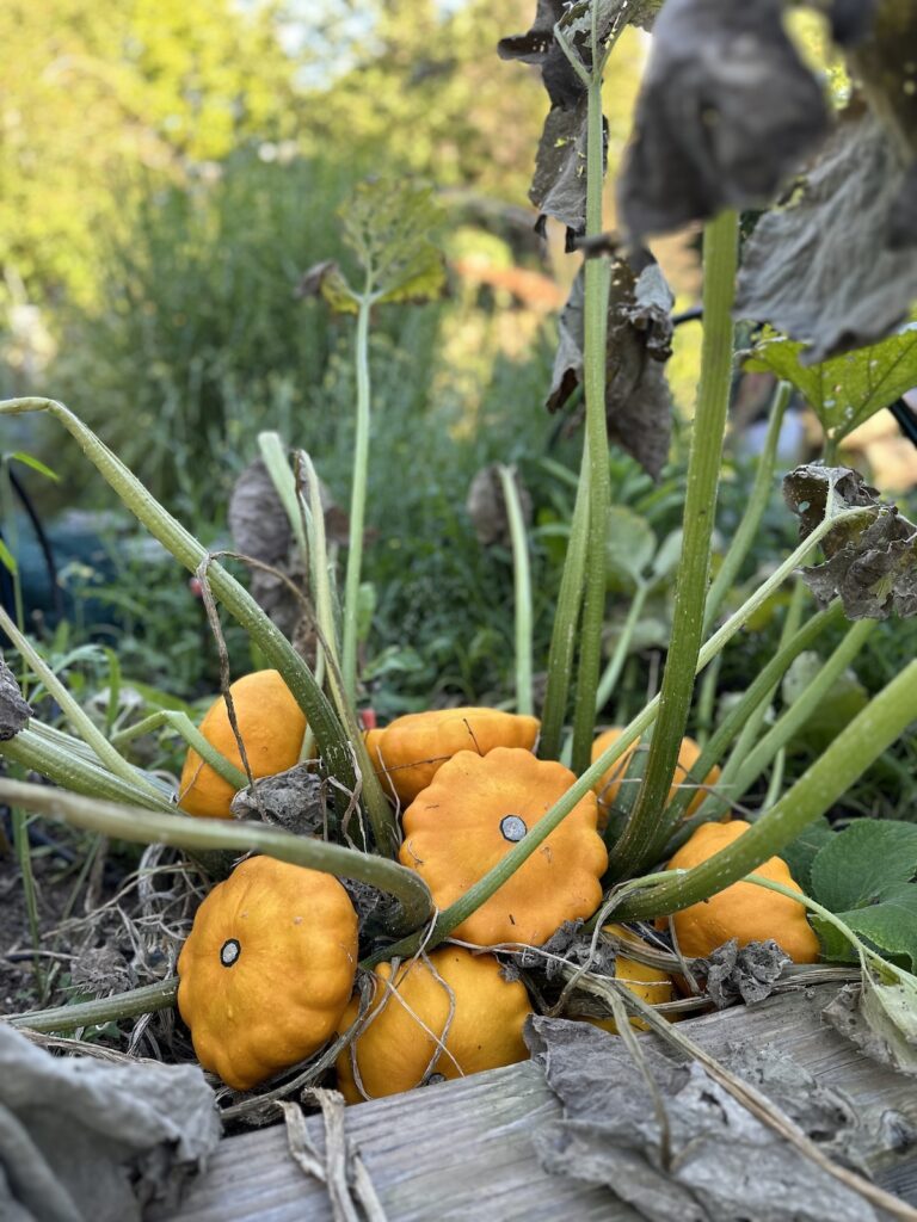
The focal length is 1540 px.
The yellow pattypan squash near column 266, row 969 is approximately 122 mm in width.
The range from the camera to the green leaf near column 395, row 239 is 1146 mm.
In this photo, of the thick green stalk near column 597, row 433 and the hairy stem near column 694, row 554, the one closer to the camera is the hairy stem.
